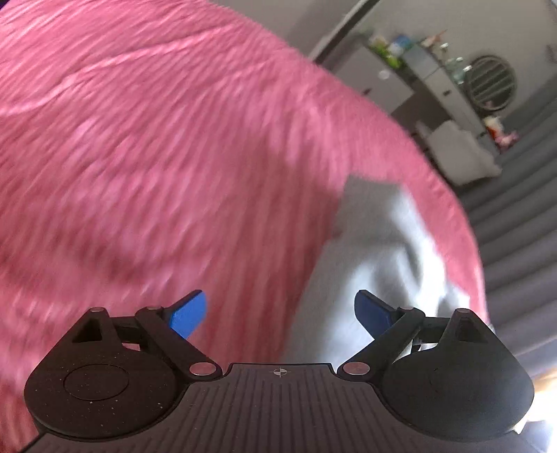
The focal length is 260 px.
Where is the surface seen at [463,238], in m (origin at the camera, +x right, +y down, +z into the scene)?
(0.491, 0.020, 0.576)

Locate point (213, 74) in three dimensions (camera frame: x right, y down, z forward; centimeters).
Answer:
(-9.0, -21.2, 29.8)

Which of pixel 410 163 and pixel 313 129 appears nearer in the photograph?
pixel 313 129

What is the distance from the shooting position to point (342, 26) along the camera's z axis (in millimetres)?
1166

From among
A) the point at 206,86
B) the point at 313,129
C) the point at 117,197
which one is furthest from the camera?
the point at 313,129

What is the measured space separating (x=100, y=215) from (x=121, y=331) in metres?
0.124

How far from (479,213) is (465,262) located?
1.234 m

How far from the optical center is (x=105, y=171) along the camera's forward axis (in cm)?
17.8

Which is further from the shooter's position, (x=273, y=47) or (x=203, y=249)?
(x=273, y=47)

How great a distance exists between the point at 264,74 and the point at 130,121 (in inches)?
9.18

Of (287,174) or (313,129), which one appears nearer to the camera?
(287,174)

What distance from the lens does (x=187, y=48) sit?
29.3 cm

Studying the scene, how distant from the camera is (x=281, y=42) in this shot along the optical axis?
1.509ft

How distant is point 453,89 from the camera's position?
3.676ft

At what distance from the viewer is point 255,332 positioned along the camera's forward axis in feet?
0.650

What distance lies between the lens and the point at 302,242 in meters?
0.255

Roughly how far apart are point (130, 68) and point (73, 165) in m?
0.158

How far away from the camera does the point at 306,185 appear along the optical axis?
0.957ft

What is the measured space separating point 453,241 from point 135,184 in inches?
24.55

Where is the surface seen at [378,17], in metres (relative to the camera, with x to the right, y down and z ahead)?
(0.640, -1.397, 1.183)

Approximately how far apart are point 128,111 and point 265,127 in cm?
16.4

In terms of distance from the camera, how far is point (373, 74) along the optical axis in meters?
1.213

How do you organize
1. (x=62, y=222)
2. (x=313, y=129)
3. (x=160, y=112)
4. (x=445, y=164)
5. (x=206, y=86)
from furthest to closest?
(x=445, y=164) → (x=313, y=129) → (x=206, y=86) → (x=160, y=112) → (x=62, y=222)
